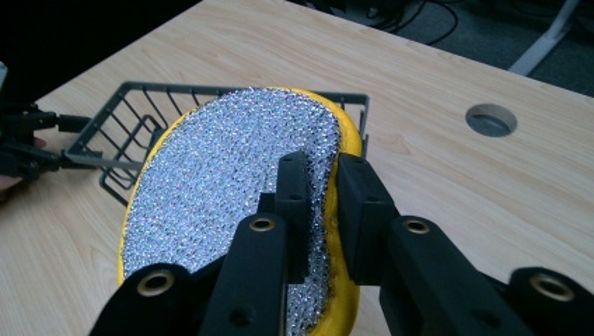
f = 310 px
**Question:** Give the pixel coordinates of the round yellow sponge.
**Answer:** (x=238, y=189)

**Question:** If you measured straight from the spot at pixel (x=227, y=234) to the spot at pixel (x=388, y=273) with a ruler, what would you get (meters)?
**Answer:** 0.059

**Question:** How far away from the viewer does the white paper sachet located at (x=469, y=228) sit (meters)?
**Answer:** White paper sachet not found.

